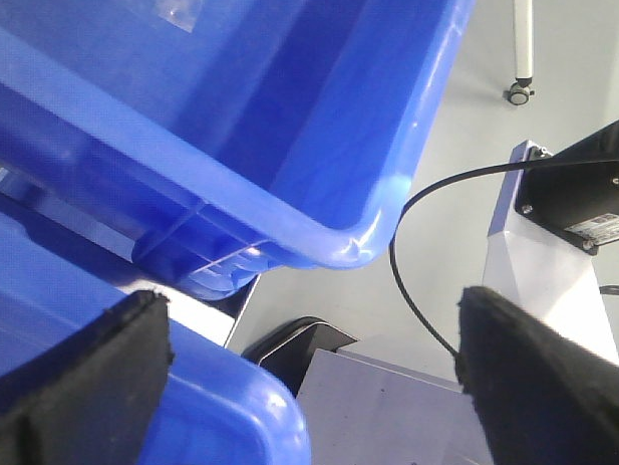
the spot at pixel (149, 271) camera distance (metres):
0.290
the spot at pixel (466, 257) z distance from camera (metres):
1.553
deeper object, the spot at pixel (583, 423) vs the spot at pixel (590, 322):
spot at pixel (590, 322)
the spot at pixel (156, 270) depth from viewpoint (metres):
0.289
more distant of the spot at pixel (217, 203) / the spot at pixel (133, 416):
spot at pixel (217, 203)
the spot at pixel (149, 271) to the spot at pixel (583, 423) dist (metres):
0.253
